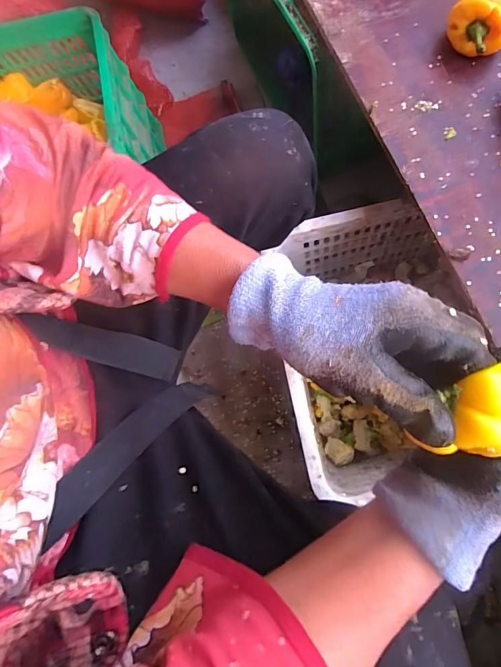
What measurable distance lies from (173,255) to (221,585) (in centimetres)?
21.5

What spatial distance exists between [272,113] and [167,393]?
0.300m

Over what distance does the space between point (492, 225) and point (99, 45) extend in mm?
710

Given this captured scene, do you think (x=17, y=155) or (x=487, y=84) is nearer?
(x=17, y=155)

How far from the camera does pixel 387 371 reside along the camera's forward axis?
20.8 cm

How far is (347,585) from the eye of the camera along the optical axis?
0.248 m

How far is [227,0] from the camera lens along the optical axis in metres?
0.879

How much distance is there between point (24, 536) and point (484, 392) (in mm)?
272

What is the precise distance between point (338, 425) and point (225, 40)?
99.8 cm

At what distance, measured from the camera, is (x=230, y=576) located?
0.293 metres

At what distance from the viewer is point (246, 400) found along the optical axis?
0.798 m

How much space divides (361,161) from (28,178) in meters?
0.703

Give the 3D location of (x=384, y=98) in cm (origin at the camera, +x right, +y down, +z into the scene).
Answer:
(17.9, -31.7, 44.9)

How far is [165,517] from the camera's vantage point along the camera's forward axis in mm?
364

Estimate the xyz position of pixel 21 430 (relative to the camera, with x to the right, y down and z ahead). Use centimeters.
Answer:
(-13.4, 5.1, 27.9)

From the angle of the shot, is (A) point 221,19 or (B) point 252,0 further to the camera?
(A) point 221,19

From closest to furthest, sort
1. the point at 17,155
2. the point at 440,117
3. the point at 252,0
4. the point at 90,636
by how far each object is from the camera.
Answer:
the point at 17,155 → the point at 90,636 → the point at 440,117 → the point at 252,0

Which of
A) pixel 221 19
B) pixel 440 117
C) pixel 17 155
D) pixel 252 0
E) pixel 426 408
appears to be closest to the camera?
pixel 426 408

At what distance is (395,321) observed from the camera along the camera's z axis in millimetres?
200

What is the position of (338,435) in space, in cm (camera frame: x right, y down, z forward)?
(15.7, 15.9, 69.2)

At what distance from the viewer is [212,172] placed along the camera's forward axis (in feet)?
1.190

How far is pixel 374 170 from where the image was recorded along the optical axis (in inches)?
30.33
